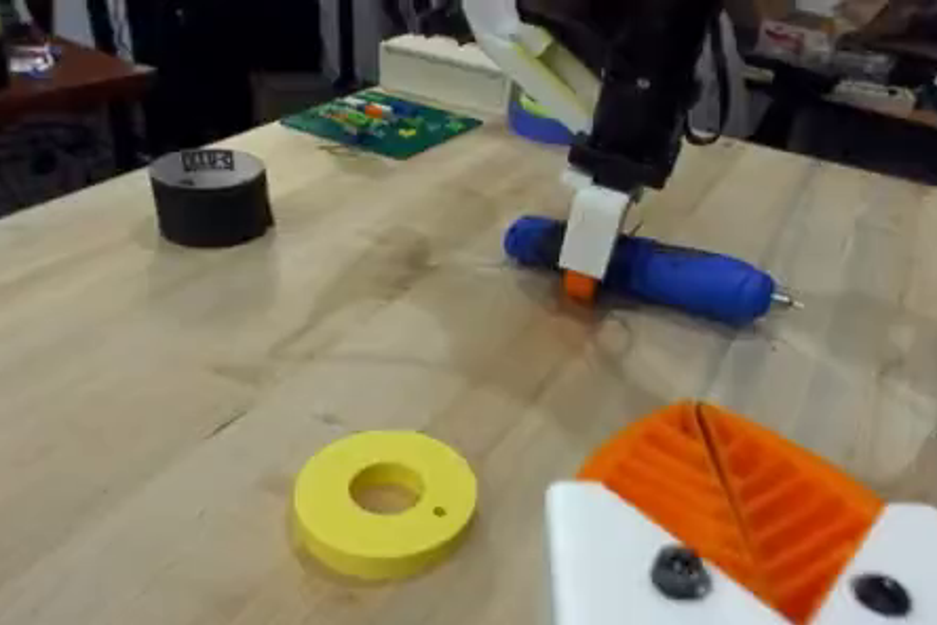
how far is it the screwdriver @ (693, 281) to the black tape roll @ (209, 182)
36.3 cm.
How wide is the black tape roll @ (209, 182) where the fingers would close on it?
7.9 cm.
